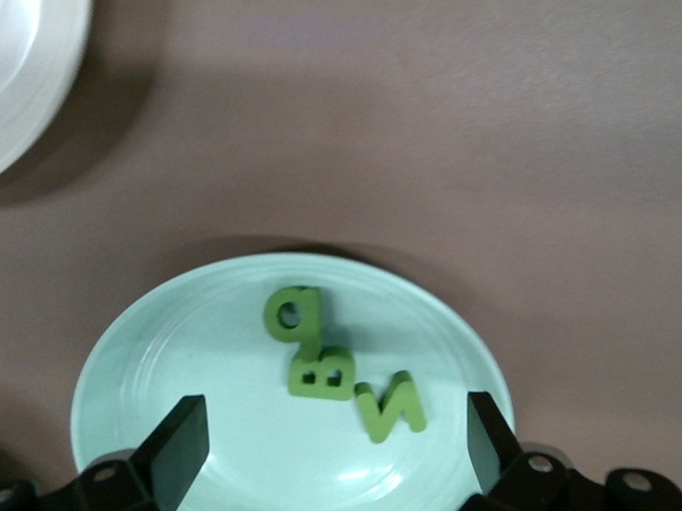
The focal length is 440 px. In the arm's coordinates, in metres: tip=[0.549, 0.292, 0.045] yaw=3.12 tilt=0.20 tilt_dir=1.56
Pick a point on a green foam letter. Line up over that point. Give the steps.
Green foam letter: pixel (327, 379)
Spot straight below the gripper: (342, 336)
Gap right in the picture ~ -0.008 m
Gap up in the picture ~ -0.019 m
Picture right, in the arm's axes = (cos(yaw), sin(yaw)) = (cos(3.12), sin(3.12)) = (-1.000, 0.022)
Picture up, in the arm's axes = (-sin(yaw), cos(yaw)) = (-0.022, -1.000)
Move = gap right * picture right + gap up * picture up = -0.008 * (-1.000, 0.022) + (-0.019) * (-0.022, -1.000) = (0.008, 0.019) m
New position = tip + move = (0.549, 0.292) + (0.008, 0.019) = (0.557, 0.311) m
Distance to move = sqrt(0.008**2 + 0.019**2) = 0.021 m
Lined up already (within 0.02 m)? 0.021 >= 0.02, so no
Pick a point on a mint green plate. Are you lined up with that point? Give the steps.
Mint green plate: pixel (287, 453)
Spot straight below the gripper: (342, 336)
Gap right in the picture ~ -0.031 m
Gap up in the picture ~ -0.069 m
Picture right, in the arm's axes = (cos(yaw), sin(yaw)) = (cos(3.12), sin(3.12)) = (-1.000, 0.022)
Picture up, in the arm's axes = (-sin(yaw), cos(yaw)) = (-0.022, -1.000)
Move = gap right * picture right + gap up * picture up = -0.031 * (-1.000, 0.022) + (-0.069) * (-0.022, -1.000) = (0.033, 0.068) m
New position = tip + move = (0.549, 0.292) + (0.033, 0.068) = (0.582, 0.360) m
Distance to move = sqrt(0.033**2 + 0.068**2) = 0.076 m
Lined up (within 0.02 m)? 0.076 >= 0.02, so no
